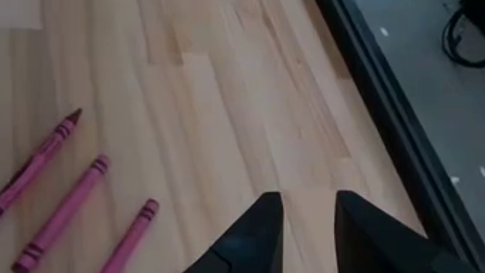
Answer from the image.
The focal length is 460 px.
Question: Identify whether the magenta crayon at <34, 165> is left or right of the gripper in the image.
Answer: left

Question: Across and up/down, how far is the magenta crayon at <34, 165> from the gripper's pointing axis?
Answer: 0.141 m left; 0.052 m down

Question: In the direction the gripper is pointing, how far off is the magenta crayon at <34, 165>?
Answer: 0.140 m

